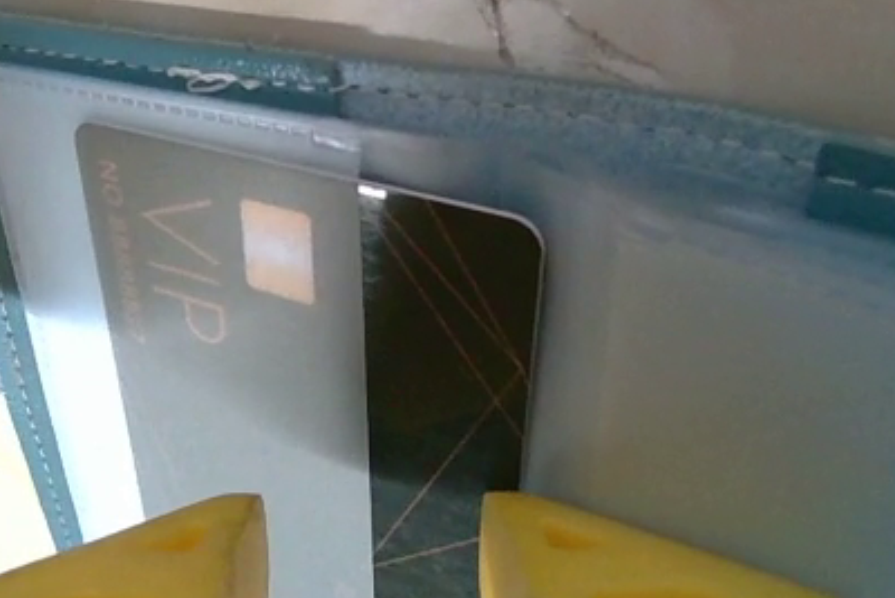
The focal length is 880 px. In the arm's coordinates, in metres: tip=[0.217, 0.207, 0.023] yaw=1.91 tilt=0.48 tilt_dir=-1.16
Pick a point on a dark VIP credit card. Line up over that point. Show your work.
Dark VIP credit card: pixel (448, 328)
Spot straight below the gripper: (418, 467)
Gap right in the image ~ 0.003 m
Gap up in the image ~ 0.021 m
Image right, in the arm's axes = (cos(yaw), sin(yaw)) = (cos(1.91), sin(1.91)) = (-0.333, 0.943)
Image up, in the arm's axes = (-sin(yaw), cos(yaw)) = (-0.943, -0.333)
Move = gap right * image right + gap up * image up = 0.003 * (-0.333, 0.943) + 0.021 * (-0.943, -0.333) = (-0.021, -0.004) m
Target = tip + move = (0.217, 0.207) + (-0.021, -0.004) = (0.196, 0.203) m
Distance to move = sqrt((-0.021)**2 + (-0.004)**2) = 0.021 m
Lined up before the move (within 0.02 m)? 0.021 >= 0.02, so no
